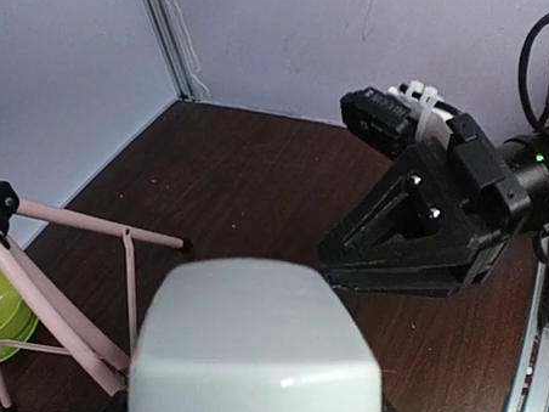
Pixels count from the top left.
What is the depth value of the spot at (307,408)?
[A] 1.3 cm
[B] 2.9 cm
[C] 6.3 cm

[C]

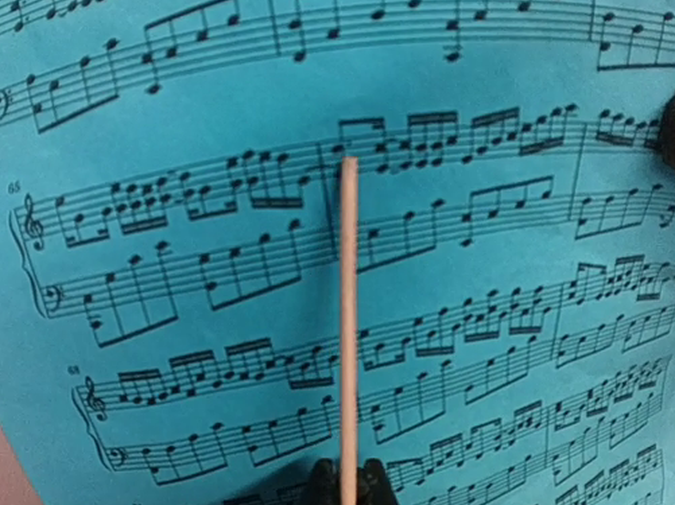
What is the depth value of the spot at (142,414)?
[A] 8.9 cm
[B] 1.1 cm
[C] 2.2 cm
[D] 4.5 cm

[A]

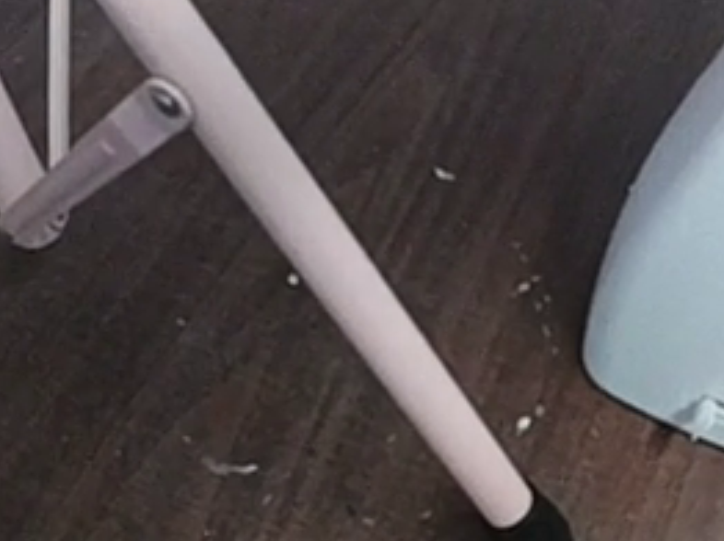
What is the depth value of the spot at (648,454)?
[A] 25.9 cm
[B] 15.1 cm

[A]

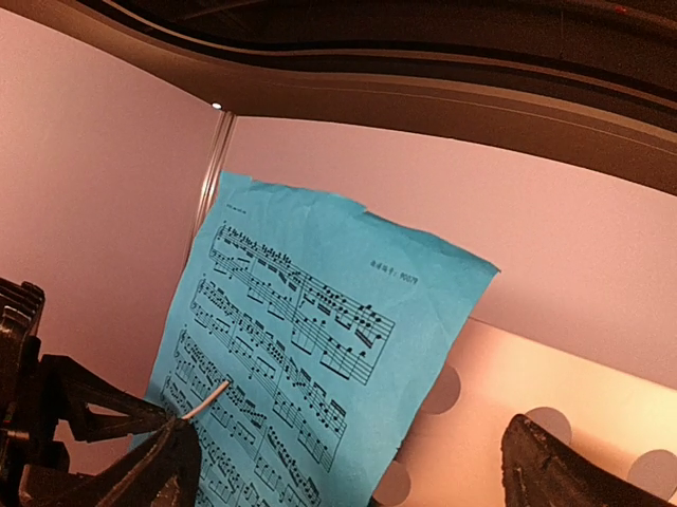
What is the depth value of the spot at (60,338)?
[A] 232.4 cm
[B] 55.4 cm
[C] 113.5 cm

[B]

